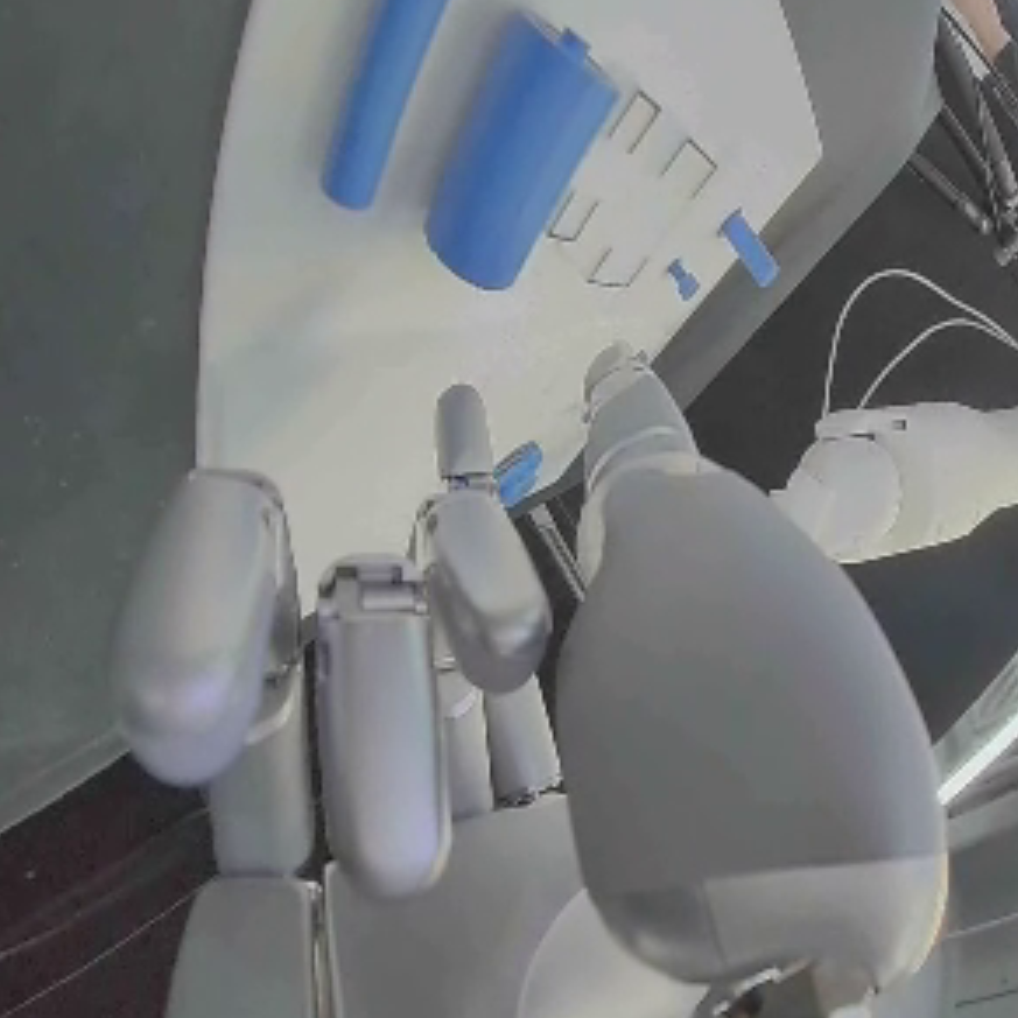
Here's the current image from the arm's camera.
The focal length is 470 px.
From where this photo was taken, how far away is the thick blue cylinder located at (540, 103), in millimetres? Roughly 98 millimetres from the viewpoint.
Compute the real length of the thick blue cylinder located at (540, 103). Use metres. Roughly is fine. close to 0.06 metres
